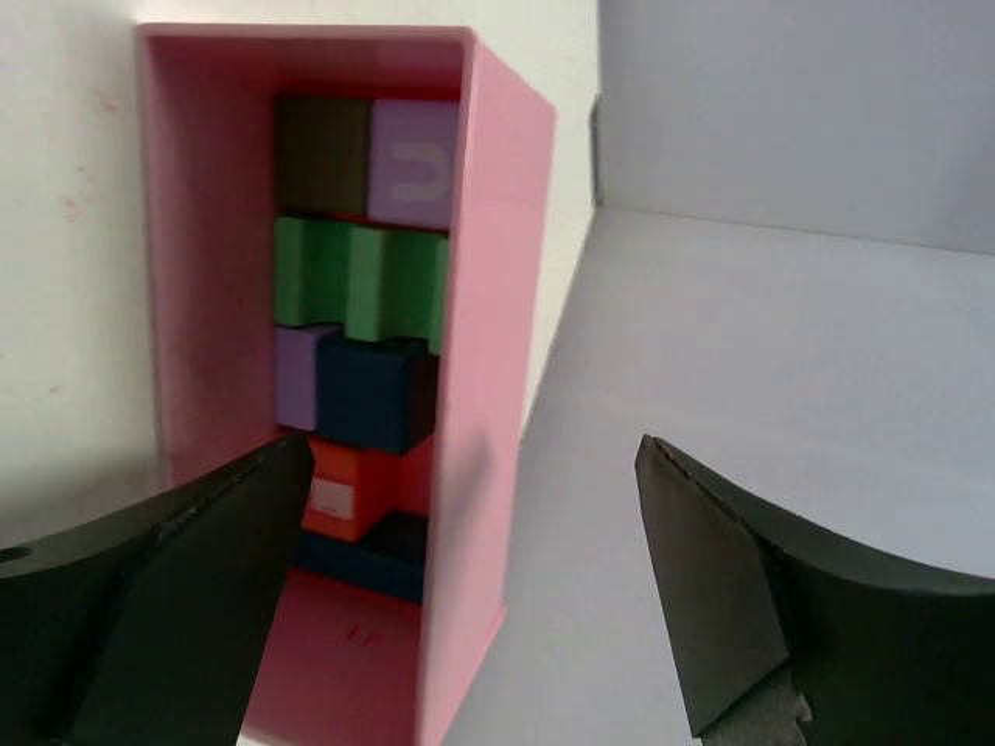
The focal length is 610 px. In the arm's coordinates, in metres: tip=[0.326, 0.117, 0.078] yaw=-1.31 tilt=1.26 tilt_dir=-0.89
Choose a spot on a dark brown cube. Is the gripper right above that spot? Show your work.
Dark brown cube: at (319, 132)
Where the gripper would land: (472, 449)
Offset right in the picture ≈ 0.022 m, after correcting for the viewing angle (in raw pixels, the point is left of the landing spot)
Offset up in the picture ≈ 0.069 m
Picture right, in the arm's axes = (cos(yaw), sin(yaw)) = (cos(-1.31), sin(-1.31)) = (0.258, -0.966)
Picture up, in the arm's axes = (-sin(yaw), cos(yaw)) = (0.966, 0.258)
Move = offset right * picture right + offset up * picture up = 0.022 * (0.258, -0.966) + 0.069 * (0.966, 0.258) = (0.072, -0.003) m
New position = tip + move = (0.326, 0.117) + (0.072, -0.003) = (0.398, 0.114) m
Distance to move = sqrt(0.072^2 + (-0.003)^2) = 0.072 m
Lined up (within 0.02 m)? 0.072 >= 0.02, so no
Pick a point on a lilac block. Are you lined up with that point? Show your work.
Lilac block: at (412, 143)
Where the gripper would land: (472, 449)
Offset right in the picture ≈ 0.022 m, after correcting for the viewing angle (in raw pixels, the point is left of the landing spot)
Offset up in the picture ≈ 0.067 m
Picture right, in the arm's axes = (cos(yaw), sin(yaw)) = (cos(-1.31), sin(-1.31)) = (0.258, -0.966)
Picture up, in the arm's axes = (-sin(yaw), cos(yaw)) = (0.966, 0.258)
Move = offset right * picture right + offset up * picture up = 0.022 * (0.258, -0.966) + 0.067 * (0.966, 0.258) = (0.070, -0.004) m
New position = tip + move = (0.326, 0.117) + (0.070, -0.004) = (0.396, 0.113) m
Distance to move = sqrt(0.070^2 + (-0.004)^2) = 0.070 m
Lined up (within 0.02 m)? 0.070 >= 0.02, so no
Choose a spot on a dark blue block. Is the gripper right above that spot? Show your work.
Dark blue block: at (378, 387)
Where the gripper would land: (472, 449)
Offset right in the picture ≈ 0.008 m, after correcting for the viewing angle (in raw pixels, the point is left of the landing spot)
Offset up in the picture ≈ 0.007 m
Picture right, in the arm's axes = (cos(yaw), sin(yaw)) = (cos(-1.31), sin(-1.31)) = (0.258, -0.966)
Picture up, in the arm's axes = (-sin(yaw), cos(yaw)) = (0.966, 0.258)
Move = offset right * picture right + offset up * picture up = 0.008 * (0.258, -0.966) + 0.007 * (0.966, 0.258) = (0.009, -0.006) m
New position = tip + move = (0.326, 0.117) + (0.009, -0.006) = (0.335, 0.111) m
Distance to move = sqrt(0.009^2 + (-0.006)^2) = 0.011 m
Lined up (within 0.02 m)? 0.011 < 0.02, so yes
